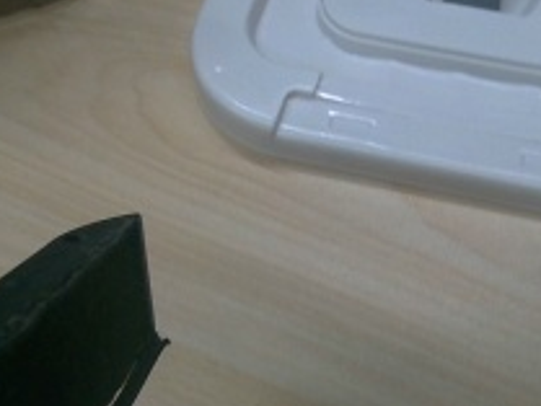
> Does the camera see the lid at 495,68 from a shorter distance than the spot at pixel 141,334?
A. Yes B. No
B
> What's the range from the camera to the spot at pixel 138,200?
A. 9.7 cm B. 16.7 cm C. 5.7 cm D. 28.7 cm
B
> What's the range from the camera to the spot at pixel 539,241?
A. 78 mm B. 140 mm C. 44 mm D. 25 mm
B
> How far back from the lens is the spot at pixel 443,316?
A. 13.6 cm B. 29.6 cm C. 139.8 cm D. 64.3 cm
A
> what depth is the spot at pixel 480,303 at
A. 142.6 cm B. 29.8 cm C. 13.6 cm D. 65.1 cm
C
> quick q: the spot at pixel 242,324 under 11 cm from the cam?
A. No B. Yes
A
